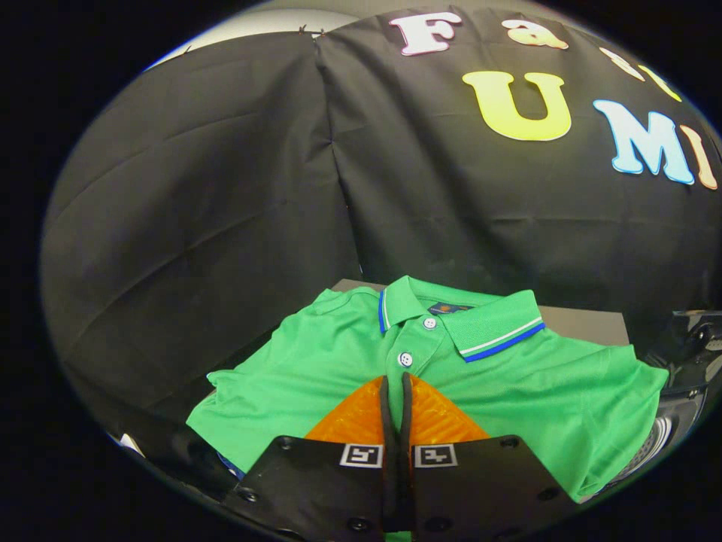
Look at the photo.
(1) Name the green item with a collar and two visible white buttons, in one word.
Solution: Shirt
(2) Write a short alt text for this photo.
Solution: A robotic gripper hovers over a collared shirt laid out in front of a dark cloth backdrop with colorful letters.
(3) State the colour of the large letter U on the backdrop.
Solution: Yellow
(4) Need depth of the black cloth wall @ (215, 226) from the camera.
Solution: 52.4 cm
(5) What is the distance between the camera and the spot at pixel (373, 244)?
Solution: 84.0 cm
